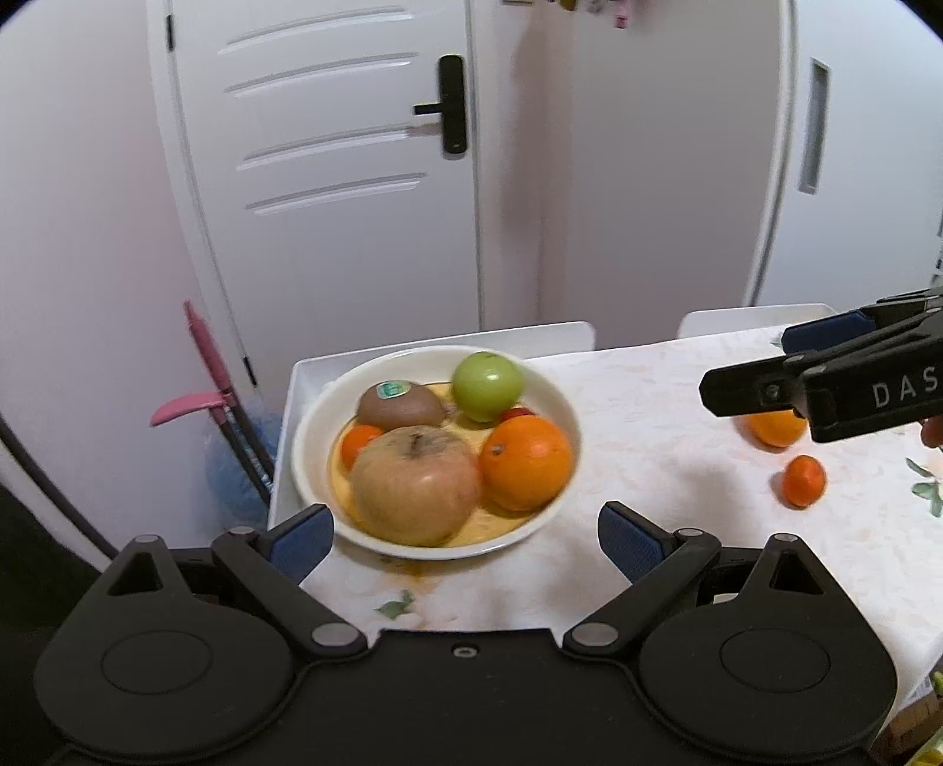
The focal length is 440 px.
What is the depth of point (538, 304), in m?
1.373
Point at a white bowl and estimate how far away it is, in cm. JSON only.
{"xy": [551, 513], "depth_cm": 23.7}
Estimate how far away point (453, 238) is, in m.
1.172
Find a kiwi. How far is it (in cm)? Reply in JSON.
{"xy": [401, 404], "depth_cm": 30.3}
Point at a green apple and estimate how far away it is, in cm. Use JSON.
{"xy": [488, 386], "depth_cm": 30.6}
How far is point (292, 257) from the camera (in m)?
1.100
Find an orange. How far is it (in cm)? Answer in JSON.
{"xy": [526, 463], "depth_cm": 24.5}
